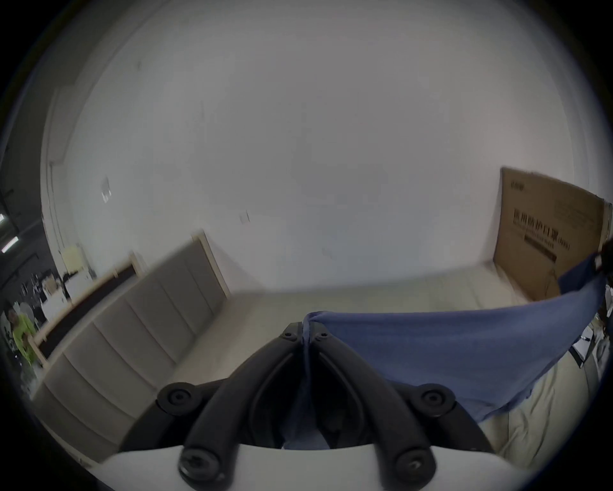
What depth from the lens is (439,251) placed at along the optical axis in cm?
70.4

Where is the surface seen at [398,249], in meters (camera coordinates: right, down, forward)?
(0.405, 0.014, 0.736)

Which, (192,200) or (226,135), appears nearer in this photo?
(226,135)

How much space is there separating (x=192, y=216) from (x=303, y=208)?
600 mm

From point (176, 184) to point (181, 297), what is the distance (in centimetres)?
58.7

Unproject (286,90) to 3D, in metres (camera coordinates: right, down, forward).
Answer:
(-0.083, -0.619, 0.544)

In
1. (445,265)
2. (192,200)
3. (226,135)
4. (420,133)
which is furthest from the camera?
(192,200)

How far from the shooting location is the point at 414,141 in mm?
552

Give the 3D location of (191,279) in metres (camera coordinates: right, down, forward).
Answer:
(-0.522, 0.152, 0.707)

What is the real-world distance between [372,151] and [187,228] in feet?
3.239

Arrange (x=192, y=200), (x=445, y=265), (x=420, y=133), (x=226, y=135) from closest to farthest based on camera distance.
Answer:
(x=420, y=133) < (x=226, y=135) < (x=445, y=265) < (x=192, y=200)

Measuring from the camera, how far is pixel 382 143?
1.907ft

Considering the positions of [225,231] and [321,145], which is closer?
[321,145]

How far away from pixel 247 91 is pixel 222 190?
46.5 cm

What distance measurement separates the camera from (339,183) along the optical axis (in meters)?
0.674

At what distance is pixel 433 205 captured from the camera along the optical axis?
63.6 centimetres

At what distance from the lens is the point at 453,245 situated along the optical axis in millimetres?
682

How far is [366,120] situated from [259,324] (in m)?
0.903

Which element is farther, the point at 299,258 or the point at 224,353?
the point at 299,258

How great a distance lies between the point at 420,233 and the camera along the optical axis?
69.3 cm

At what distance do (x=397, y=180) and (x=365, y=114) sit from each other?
0.287m

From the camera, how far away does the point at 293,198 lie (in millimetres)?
724

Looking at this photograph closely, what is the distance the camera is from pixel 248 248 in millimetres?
849
